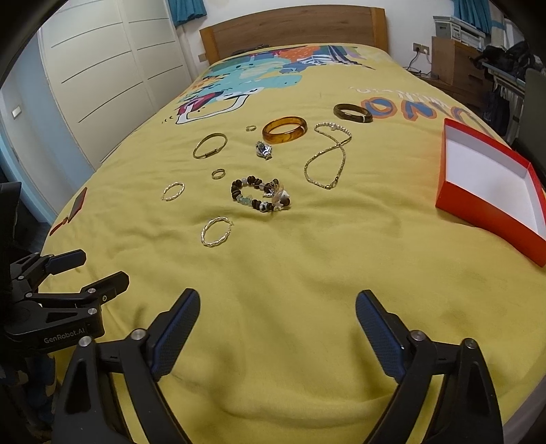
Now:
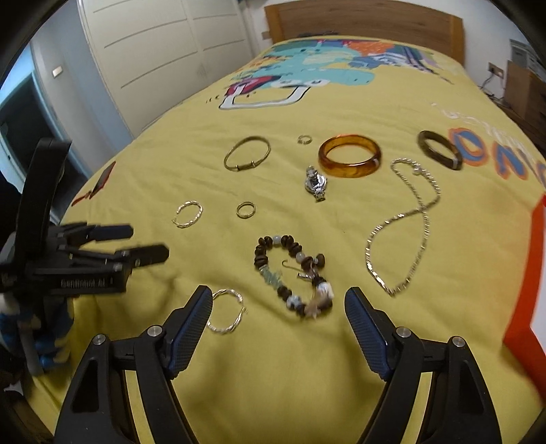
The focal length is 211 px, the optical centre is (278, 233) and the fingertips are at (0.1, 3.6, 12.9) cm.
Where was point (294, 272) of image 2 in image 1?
[260, 194]
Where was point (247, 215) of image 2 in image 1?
[220, 176]
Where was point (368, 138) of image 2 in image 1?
[296, 116]
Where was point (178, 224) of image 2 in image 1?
[167, 199]
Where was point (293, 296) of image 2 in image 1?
[263, 202]
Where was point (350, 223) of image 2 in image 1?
[290, 163]
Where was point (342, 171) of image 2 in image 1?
[280, 139]
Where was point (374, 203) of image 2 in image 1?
[305, 150]
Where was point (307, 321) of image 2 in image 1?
[275, 212]
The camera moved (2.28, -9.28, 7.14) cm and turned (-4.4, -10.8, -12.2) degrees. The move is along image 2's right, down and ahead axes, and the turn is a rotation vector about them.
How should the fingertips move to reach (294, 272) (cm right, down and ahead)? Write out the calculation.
Match in image 1: (260, 194)
Lens distortion: small
Corrected for the turn = (260, 194) rotated by (4.4, 10.8, 12.2) degrees = (310, 178)
Parallax in y = 178 - 272 = -94 px
Pixels from centre = 178 - 233 = -55 px
Depth = (focal length × move down - pixels from centre × move ahead) / parallax = (211 × (-9.28) - (-55) × 7.14) / (-94) = (-1958.08 - (-392.7)) / (-94) = -1565.38 / (-94) = 16.7 cm
Right of the camera = (x - centre x) × depth / focal length = (294 - 278) × 16.7 / 211 = 1.3 cm
Down from the camera = (y - centre y) × depth / focal length = (272 - 233) × 16.7 / 211 = 3.1 cm
From the fingertips = (right, down, depth) - fingertips = (1.3, 3.1, 16.7) - (0.1, 3.6, 12.9) = (1.2, -0.5, 3.8) cm
Would the fingertips close on that exact spot? no
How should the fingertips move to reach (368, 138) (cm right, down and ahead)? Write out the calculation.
Match in image 1: (296, 116)
Lens distortion: too large to triangulate
Estimated depth ≈ 22.9 cm
Right of the camera ≈ 11.4 cm
Down from the camera ≈ -12.0 cm
From the fingertips = (right, down, depth) - fingertips = (11.4, -12.0, 22.9) - (0.1, 3.6, 12.9) = (11.3, -15.6, 10.0) cm
Would the fingertips close on that exact spot? no
